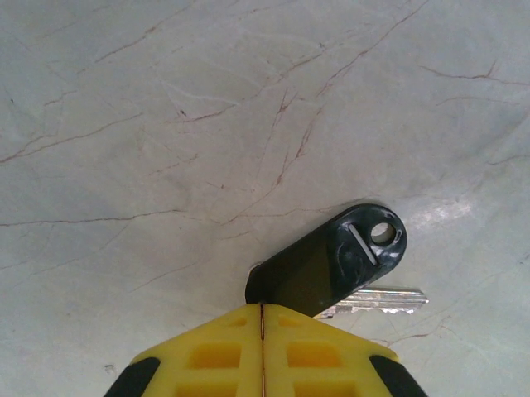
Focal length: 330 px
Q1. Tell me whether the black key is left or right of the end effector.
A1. right

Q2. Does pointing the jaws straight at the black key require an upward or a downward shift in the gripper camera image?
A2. up

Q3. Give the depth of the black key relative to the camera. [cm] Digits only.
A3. 9.1

